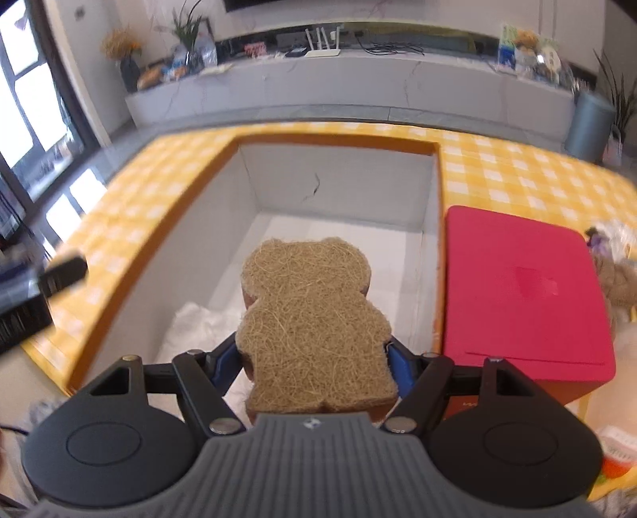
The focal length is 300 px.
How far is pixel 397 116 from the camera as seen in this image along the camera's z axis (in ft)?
4.524

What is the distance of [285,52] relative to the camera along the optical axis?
4.891 ft

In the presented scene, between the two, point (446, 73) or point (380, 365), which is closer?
point (380, 365)

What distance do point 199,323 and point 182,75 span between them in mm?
2118

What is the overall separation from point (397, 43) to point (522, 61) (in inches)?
29.61

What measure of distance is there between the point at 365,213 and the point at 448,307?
201 millimetres

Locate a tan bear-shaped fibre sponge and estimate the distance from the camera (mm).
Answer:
(310, 326), 113 mm

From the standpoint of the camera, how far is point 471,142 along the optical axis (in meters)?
0.437

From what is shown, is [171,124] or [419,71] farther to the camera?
[171,124]

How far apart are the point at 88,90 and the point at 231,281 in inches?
97.89

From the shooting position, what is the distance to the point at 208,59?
1597 mm

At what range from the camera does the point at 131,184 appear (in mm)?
509

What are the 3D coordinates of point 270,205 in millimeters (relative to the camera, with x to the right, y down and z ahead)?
(-54, -80, 361)

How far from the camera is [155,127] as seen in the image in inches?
73.44

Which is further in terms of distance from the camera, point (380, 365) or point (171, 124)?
point (171, 124)

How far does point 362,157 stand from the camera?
27.5 cm

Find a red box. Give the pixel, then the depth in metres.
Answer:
(521, 290), 0.138 metres

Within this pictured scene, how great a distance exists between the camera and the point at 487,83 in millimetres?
1144

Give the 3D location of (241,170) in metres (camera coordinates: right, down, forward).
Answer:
(-0.082, -0.112, 0.317)
